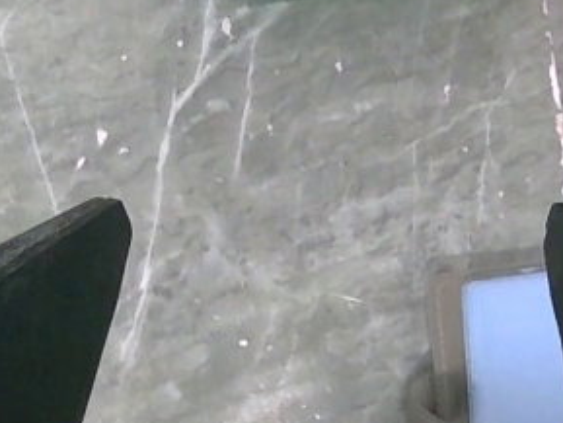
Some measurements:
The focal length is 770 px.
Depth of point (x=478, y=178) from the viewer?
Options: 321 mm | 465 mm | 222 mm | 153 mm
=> 321 mm
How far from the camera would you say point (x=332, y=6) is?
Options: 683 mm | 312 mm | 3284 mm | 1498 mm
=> 312 mm
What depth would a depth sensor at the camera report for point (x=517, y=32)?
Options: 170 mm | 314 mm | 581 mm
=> 314 mm
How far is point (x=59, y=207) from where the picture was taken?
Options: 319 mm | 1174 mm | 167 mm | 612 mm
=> 319 mm
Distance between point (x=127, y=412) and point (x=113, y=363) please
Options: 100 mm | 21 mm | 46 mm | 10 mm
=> 21 mm
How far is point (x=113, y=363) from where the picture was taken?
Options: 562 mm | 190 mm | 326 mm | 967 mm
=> 326 mm
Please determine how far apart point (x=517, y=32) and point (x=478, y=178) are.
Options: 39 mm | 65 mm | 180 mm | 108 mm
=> 65 mm
